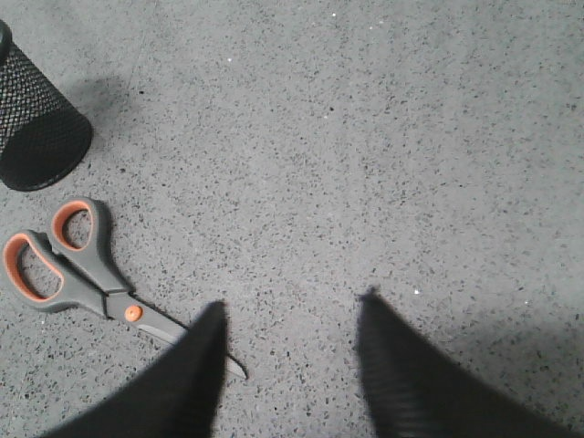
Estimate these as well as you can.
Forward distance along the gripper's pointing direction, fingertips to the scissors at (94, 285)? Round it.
16 centimeters

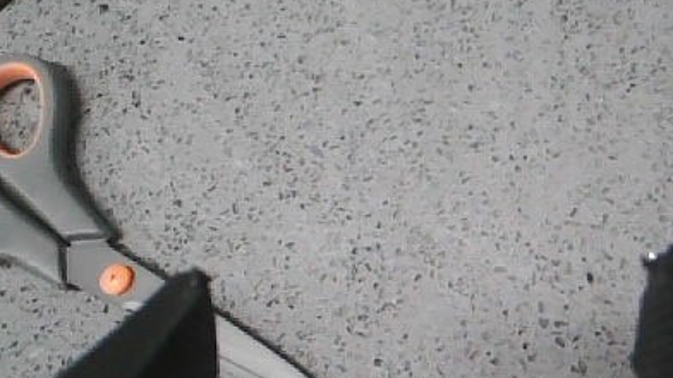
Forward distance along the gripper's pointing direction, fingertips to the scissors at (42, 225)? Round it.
16 centimeters

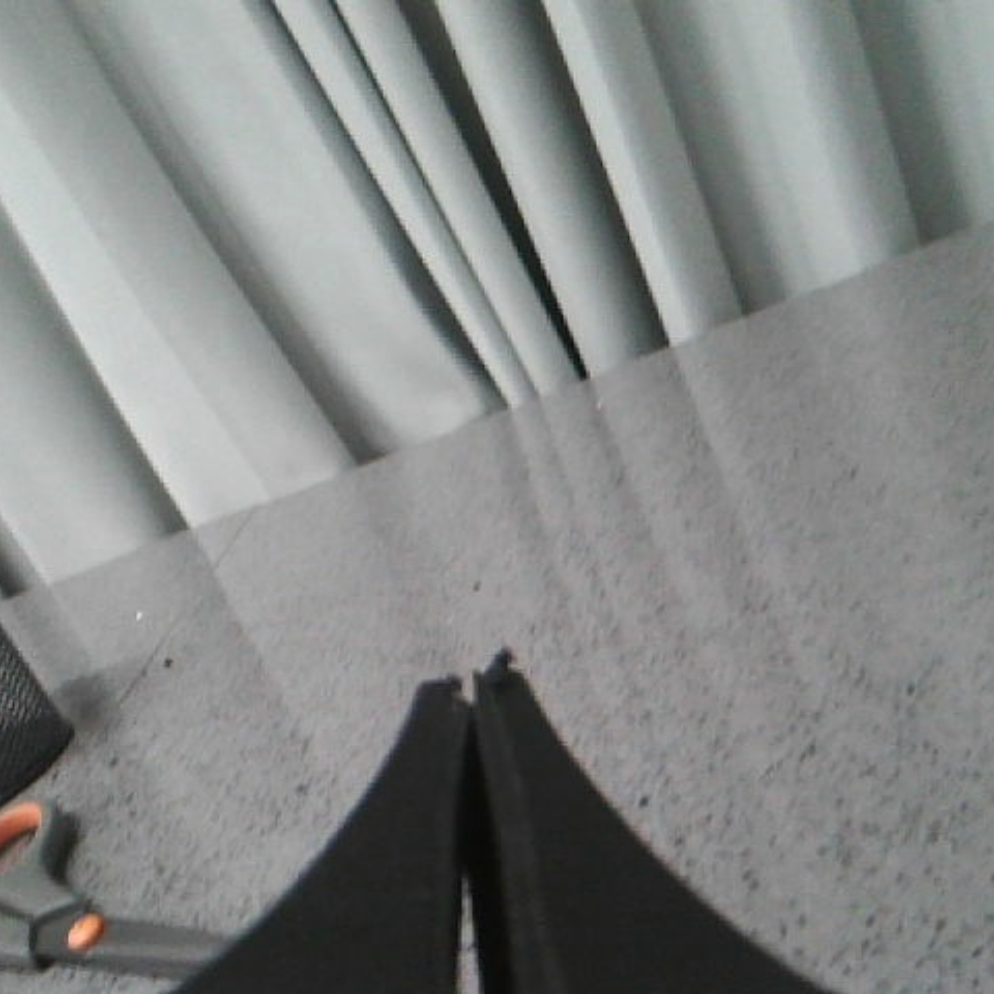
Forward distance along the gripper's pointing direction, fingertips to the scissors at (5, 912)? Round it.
17 centimeters

